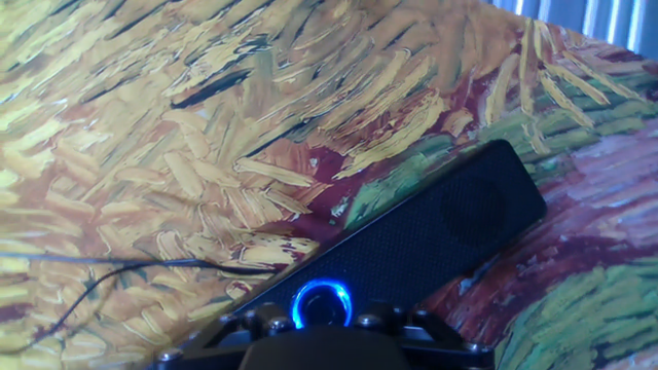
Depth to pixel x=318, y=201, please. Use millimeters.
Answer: About 335 millimeters
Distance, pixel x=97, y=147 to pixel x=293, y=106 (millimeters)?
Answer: About 139 millimeters
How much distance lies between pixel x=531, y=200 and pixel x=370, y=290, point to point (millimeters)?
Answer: About 115 millimeters
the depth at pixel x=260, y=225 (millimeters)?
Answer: About 325 millimeters
